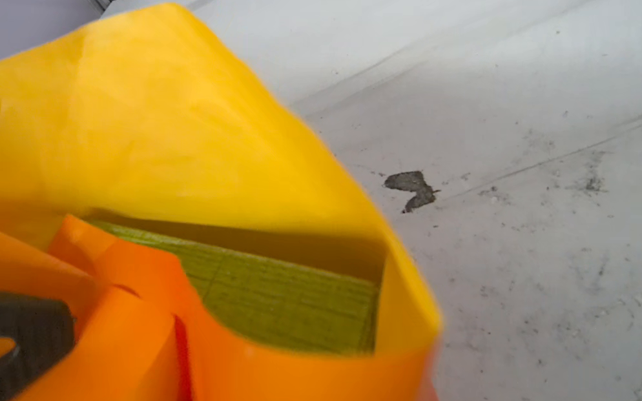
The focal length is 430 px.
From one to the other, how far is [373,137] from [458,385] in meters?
0.151

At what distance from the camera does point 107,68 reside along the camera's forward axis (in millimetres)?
109

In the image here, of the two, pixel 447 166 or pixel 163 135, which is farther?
pixel 447 166

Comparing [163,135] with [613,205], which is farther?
[613,205]

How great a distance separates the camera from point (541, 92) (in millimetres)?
273

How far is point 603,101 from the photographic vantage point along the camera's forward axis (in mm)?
257

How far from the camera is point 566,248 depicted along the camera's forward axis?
0.743 ft

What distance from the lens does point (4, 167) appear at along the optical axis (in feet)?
0.390

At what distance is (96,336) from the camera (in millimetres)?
120

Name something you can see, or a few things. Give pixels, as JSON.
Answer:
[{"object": "box", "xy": [282, 305]}]

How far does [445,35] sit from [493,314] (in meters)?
0.195

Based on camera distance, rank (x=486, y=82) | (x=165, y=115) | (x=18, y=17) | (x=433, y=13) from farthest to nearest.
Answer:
(x=18, y=17), (x=433, y=13), (x=486, y=82), (x=165, y=115)

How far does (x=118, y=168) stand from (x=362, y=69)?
0.254 metres

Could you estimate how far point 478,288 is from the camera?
9.07 inches

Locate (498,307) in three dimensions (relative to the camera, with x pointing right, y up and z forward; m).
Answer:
(0.083, -0.046, 0.223)

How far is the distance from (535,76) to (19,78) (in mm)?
277

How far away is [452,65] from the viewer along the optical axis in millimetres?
310

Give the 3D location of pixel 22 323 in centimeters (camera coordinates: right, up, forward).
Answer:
(-8.2, -3.1, 11.3)
